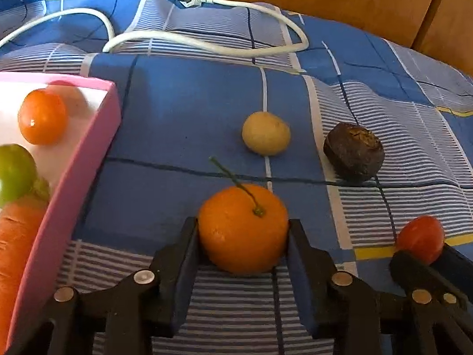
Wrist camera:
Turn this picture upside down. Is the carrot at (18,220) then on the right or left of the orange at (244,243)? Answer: right
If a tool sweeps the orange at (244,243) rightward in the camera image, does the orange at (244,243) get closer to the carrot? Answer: no
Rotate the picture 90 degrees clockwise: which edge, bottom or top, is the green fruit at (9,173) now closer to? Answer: top
